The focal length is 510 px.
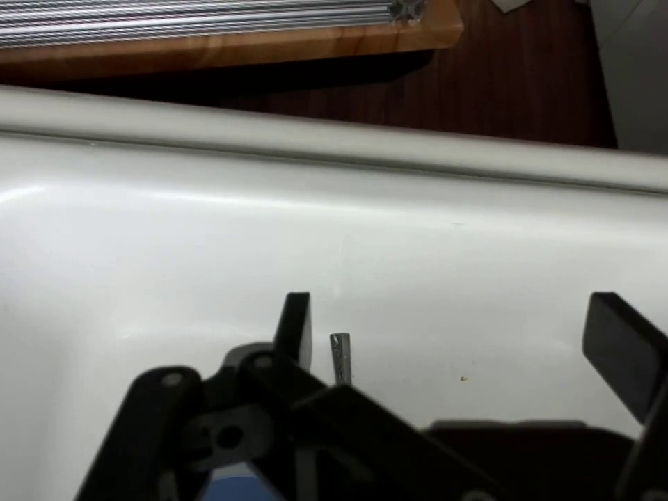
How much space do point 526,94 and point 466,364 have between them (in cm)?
137.5

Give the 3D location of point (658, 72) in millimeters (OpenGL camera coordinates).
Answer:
(904, 496, -1394)

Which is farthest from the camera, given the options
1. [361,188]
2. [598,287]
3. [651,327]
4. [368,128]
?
[598,287]

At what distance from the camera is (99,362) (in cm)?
47.1

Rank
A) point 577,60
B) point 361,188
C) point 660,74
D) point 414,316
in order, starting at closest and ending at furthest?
point 361,188, point 414,316, point 660,74, point 577,60

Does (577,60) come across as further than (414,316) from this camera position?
Yes

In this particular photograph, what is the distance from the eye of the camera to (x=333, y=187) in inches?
13.99

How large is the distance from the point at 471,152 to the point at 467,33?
58.63 inches

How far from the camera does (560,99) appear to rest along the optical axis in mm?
1646

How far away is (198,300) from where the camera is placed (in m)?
0.472

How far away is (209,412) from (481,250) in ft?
1.072

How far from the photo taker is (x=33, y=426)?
0.410 meters

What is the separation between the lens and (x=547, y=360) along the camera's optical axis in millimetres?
522

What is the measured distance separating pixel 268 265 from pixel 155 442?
1.113 feet

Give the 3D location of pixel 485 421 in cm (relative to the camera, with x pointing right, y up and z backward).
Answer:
(15.0, -16.9, -49.9)

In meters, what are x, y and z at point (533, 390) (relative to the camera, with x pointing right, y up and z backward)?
(0.203, -0.143, -0.512)

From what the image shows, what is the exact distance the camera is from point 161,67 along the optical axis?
0.510 meters

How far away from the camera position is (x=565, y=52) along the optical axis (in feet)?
5.619

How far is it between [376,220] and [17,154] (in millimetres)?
237

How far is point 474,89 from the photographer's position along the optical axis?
5.316 feet

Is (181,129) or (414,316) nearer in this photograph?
(181,129)

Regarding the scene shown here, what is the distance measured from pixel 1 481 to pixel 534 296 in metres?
0.460

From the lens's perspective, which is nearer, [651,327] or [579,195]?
[651,327]
